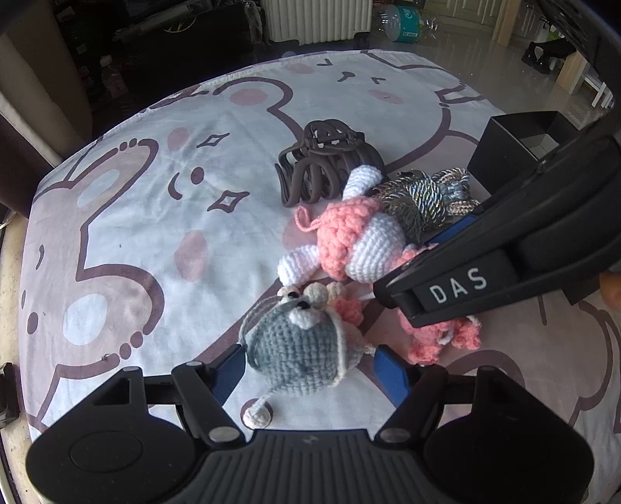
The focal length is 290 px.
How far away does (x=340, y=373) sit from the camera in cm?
13.9

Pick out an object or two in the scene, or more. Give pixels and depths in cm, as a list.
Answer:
- grey crochet mouse [299,345]: 13.3 cm

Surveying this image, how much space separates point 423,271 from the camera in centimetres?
10.3

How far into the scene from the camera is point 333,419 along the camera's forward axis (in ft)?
0.532

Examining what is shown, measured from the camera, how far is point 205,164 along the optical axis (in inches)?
10.04

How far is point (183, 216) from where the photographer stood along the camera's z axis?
0.229 metres

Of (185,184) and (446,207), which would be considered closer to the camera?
(446,207)

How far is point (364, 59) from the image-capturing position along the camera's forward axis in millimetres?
353

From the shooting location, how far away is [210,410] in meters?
0.070

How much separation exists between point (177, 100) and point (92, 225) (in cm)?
20.9

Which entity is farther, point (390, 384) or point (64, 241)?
point (64, 241)

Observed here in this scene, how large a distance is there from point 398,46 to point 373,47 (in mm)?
116

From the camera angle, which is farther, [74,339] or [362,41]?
[362,41]

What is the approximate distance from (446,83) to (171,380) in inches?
19.69

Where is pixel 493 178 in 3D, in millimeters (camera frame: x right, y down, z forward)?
(174, -99, 222)

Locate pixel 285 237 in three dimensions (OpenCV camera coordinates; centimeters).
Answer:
(-1.8, -3.4, 21.5)

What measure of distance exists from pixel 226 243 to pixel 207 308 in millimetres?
53

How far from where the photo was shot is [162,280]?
8.02 inches
